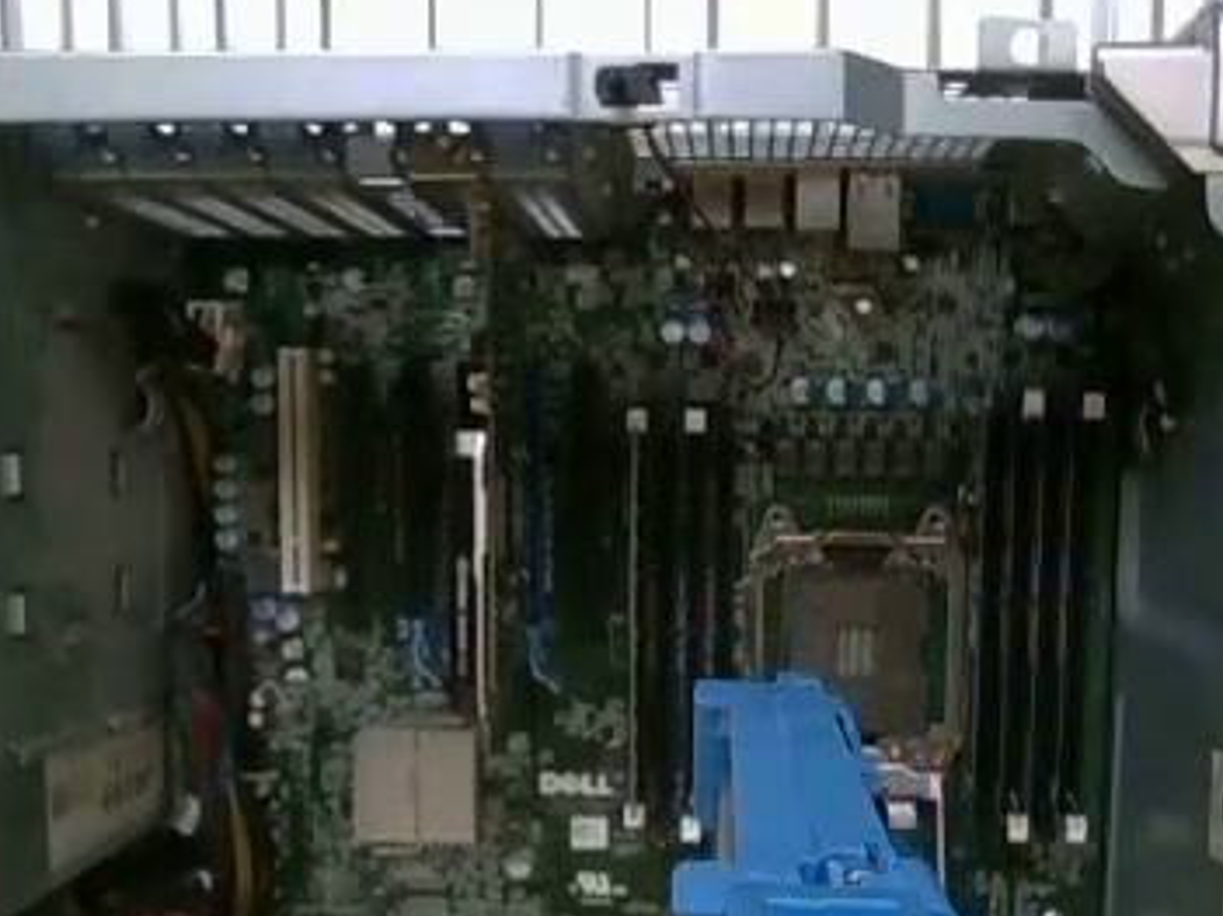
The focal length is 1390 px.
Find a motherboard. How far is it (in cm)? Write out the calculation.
Pixel: (541, 485)
Edge pixels: (213, 584), (1107, 643)
Size in pixels = √((1107 - 213)² + (643 - 584)²) = 896 px
Actual size ≈ 32.1 cm
Distance = focal length · actual size / size in pixels = 1390 · 32.1 / 896 = 49.8 cm
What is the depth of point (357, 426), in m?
0.49
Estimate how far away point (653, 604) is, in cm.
49.5
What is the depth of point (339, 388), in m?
0.49
